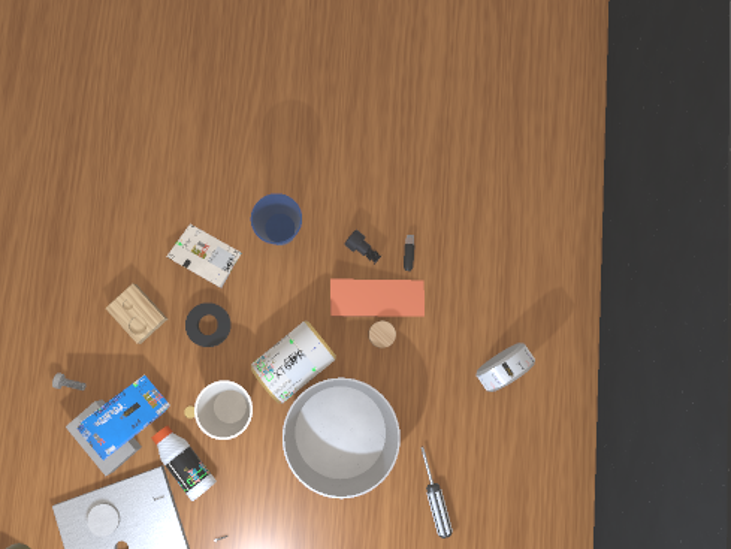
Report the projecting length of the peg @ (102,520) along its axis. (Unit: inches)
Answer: 0.4
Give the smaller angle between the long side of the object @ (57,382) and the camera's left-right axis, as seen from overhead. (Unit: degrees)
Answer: 13
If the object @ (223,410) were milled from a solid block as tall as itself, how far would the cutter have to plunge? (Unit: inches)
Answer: 2.9
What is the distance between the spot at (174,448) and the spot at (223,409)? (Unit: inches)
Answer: 3.7
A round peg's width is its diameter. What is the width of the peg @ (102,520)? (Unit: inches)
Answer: 1.8
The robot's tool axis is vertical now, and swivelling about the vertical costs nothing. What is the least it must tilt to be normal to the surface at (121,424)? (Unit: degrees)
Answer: 34
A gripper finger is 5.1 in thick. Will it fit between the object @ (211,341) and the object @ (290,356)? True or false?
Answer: False.
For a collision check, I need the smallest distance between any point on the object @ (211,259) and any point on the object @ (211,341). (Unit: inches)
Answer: 1.1
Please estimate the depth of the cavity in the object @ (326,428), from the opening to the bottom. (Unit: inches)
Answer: 2.9
